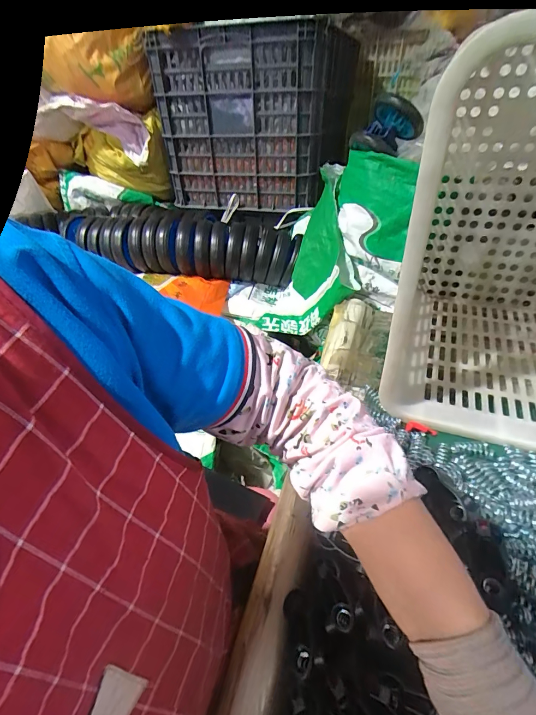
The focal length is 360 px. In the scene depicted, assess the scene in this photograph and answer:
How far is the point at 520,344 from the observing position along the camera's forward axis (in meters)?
0.59

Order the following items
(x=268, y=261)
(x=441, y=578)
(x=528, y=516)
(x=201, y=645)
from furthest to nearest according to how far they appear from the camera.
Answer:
1. (x=268, y=261)
2. (x=528, y=516)
3. (x=201, y=645)
4. (x=441, y=578)

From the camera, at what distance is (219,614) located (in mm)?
316

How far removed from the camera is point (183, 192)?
3.314 ft

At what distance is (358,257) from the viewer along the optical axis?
0.72 m

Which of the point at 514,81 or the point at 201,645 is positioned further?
the point at 514,81

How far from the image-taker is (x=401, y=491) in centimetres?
25.1

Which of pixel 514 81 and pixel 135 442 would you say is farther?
pixel 514 81

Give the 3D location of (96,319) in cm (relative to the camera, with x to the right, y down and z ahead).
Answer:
(-10.5, -2.3, 22.1)

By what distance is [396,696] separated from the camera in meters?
0.27

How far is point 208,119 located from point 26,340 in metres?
0.89

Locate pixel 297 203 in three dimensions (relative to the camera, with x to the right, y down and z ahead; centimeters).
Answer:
(7.8, -40.5, 95.3)

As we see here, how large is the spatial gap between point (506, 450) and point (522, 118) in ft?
1.48

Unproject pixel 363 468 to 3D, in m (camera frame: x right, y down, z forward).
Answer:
(0.071, 0.082, 0.270)

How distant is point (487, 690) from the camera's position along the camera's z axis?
185mm

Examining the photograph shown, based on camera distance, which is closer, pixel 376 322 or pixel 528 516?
pixel 528 516

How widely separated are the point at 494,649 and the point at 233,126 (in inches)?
40.00

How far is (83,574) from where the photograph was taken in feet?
0.66

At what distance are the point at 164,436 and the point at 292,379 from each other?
11.4 cm

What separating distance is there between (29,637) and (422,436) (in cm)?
44.8

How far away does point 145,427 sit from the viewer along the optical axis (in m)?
0.25

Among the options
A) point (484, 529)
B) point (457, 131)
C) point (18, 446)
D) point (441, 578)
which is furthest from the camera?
point (457, 131)

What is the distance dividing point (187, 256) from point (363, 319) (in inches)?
18.78
